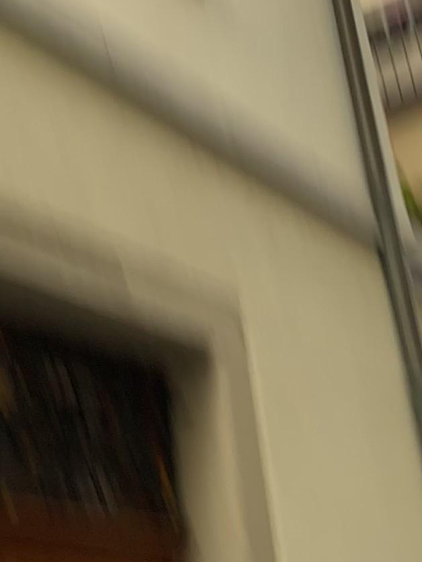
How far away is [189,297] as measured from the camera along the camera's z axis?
11.6 ft

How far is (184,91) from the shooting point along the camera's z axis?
3933mm

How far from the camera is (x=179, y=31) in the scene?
162 inches

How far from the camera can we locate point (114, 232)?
10.7 feet

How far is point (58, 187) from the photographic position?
3.11 metres

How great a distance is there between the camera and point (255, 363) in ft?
12.3

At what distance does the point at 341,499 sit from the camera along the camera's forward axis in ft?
13.1

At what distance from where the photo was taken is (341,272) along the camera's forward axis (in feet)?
15.3

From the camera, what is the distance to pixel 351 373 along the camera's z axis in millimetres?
4417
